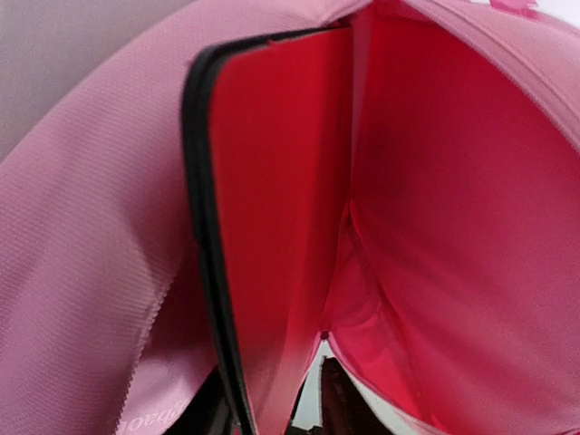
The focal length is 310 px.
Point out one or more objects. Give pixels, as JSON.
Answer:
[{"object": "board", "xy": [272, 181]}]

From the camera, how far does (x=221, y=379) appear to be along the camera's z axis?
75 millimetres
